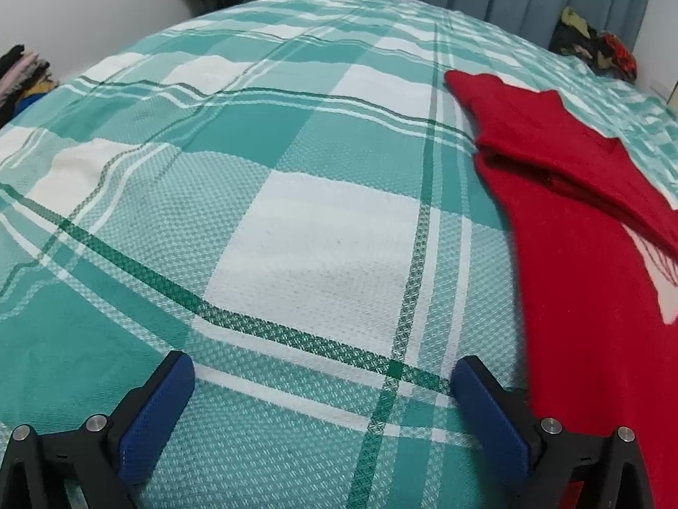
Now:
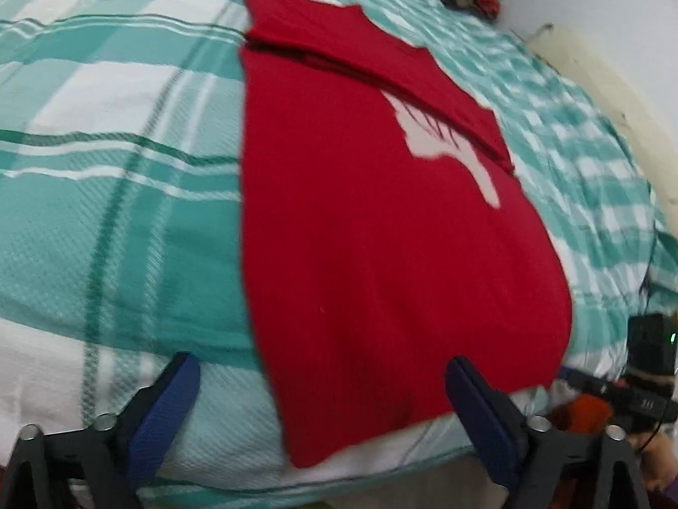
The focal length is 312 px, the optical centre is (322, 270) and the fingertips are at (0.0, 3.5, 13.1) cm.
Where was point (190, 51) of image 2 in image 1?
[423, 167]
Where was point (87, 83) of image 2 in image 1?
[286, 216]
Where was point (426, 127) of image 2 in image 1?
[663, 270]
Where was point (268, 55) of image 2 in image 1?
[513, 176]
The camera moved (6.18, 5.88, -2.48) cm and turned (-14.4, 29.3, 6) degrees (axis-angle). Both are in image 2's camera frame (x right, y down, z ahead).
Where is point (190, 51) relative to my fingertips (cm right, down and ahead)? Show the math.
In image 1: (423, 167)
Lens distortion: too large to triangulate
Depth by eye ≈ 16.9 cm
Right of the camera ≈ -9.5 cm
Down from the camera ≈ -15.7 cm
Offset = (right, down, depth) − fingertips = (-9.5, -15.7, 16.9) − (0.0, 3.5, 13.1) = (-9.5, -19.2, 3.8) cm
Would closing now pinch that exact spot? no
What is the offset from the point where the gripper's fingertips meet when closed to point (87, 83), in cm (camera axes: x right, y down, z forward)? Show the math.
In image 1: (286, 216)
Lens distortion: too large to triangulate
Depth by eye ≈ 12.3 cm
Right of the camera ≈ -14.4 cm
Down from the camera ≈ -11.4 cm
Offset = (right, down, depth) − fingertips = (-14.4, -11.4, 12.3) − (0.0, 3.5, 13.1) = (-14.4, -14.9, -0.8) cm
Would closing now pinch that exact spot? no
